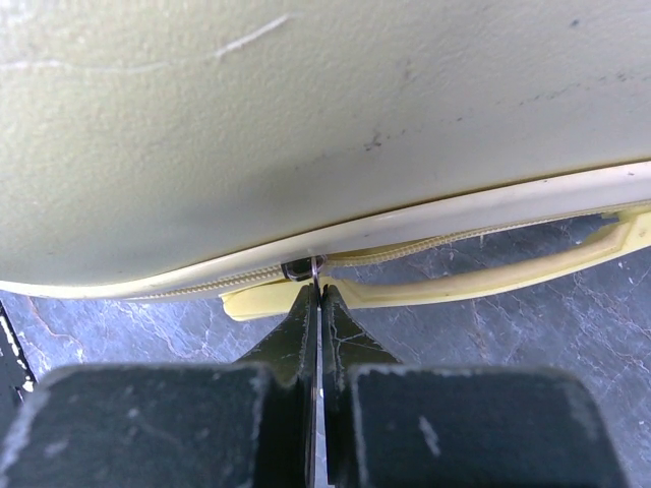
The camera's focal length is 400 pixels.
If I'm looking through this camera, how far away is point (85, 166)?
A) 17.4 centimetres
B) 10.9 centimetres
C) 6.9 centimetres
C
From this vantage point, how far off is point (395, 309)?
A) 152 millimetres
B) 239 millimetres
B
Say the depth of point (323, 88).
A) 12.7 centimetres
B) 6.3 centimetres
B
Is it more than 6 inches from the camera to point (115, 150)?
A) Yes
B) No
B
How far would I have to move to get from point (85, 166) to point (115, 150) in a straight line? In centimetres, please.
0.7 centimetres
